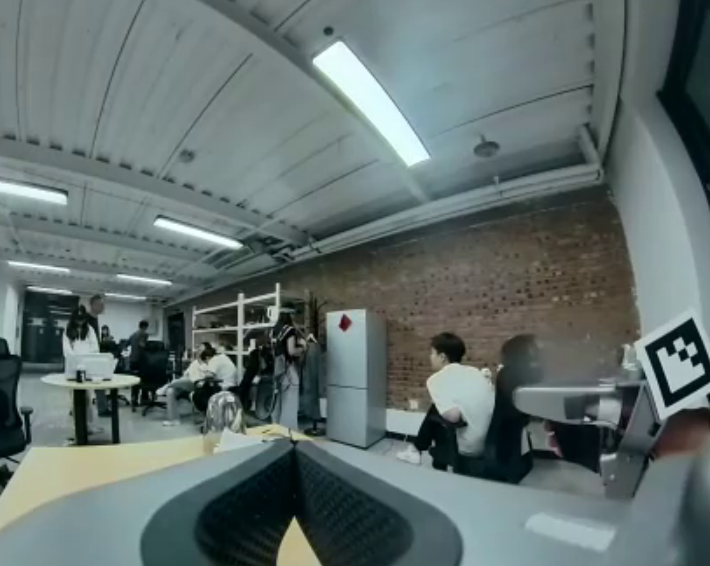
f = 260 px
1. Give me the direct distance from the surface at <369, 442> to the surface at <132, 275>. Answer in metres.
5.05m or so.
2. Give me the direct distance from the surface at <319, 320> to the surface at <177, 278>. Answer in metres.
3.16m or so.
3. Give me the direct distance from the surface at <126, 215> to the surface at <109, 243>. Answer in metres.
0.80m or so.
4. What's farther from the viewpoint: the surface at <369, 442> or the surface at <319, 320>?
It's the surface at <319, 320>.
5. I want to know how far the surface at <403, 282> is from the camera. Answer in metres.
Around 3.23m.
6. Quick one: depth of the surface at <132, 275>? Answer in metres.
The surface at <132, 275> sits about 3.94m away.
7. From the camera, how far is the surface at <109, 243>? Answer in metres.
Around 2.92m.
